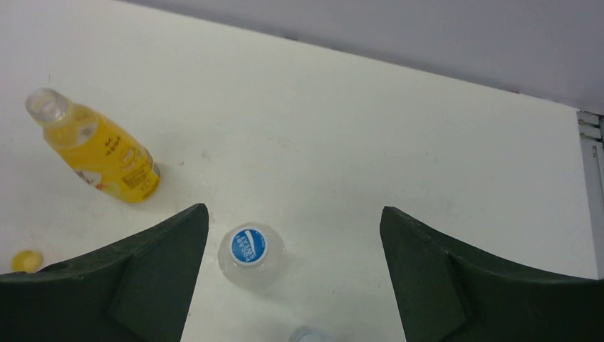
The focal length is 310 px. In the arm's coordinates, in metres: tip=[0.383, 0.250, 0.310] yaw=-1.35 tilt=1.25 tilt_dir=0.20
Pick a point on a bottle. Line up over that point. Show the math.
Bottle: pixel (107, 158)
Going straight down, the gripper lands at: (282, 263)
Gap right in the picture ≈ -0.189 m
Gap up in the picture ≈ 0.093 m
Picture right, in the arm's axes = (cos(yaw), sin(yaw)) = (cos(-1.35), sin(-1.35)) = (0.219, -0.976)
Picture up, in the arm's axes = (-sin(yaw), cos(yaw)) = (0.976, 0.219)
Move = gap right × picture right + gap up × picture up = -0.189 × (0.219, -0.976) + 0.093 × (0.976, 0.219) = (0.049, 0.205) m
Goal = tip + move = (0.383, 0.250) + (0.049, 0.205) = (0.432, 0.455) m
Distance to move = √(0.049² + 0.205²) = 0.211 m
Lined up already (within 0.02 m)? 0.211 ≥ 0.02, so no
